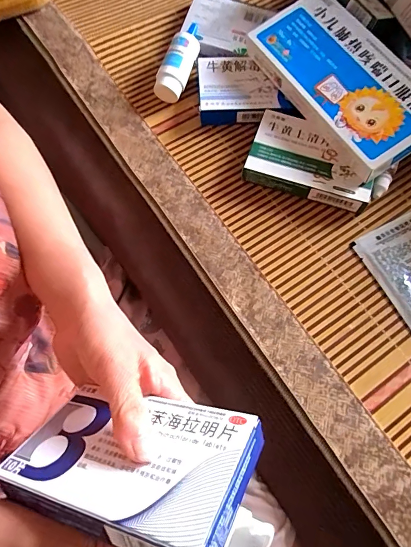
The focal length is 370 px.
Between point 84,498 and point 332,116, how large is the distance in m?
0.369

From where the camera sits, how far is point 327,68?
36.8 centimetres

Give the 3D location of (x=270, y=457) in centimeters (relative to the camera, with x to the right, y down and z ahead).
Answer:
(5.9, 16.0, 32.0)

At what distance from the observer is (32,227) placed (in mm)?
285

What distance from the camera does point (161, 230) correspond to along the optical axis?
374mm

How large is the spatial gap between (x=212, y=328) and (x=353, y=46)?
12.92 inches

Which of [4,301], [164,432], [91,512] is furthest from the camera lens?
[4,301]

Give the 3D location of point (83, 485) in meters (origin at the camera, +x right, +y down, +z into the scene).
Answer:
(-0.059, 0.105, 0.190)

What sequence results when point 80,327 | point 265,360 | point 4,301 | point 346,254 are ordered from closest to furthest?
point 80,327, point 4,301, point 265,360, point 346,254

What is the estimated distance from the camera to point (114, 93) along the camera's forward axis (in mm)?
424

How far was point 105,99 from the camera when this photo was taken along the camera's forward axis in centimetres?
42.2

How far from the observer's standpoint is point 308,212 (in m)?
0.379

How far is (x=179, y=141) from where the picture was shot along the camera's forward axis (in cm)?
41.1

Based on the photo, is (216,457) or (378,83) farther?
(378,83)

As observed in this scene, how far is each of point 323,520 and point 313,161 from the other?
12.90 inches

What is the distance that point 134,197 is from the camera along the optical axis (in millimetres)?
391

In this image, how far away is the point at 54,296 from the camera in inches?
10.44

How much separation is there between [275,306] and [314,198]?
124mm

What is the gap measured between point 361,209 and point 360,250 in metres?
0.044

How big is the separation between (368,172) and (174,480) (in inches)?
12.16

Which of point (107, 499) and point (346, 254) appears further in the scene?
point (346, 254)

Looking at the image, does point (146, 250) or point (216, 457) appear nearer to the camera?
point (216, 457)

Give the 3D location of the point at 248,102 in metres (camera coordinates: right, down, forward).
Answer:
(0.050, -0.190, 0.394)
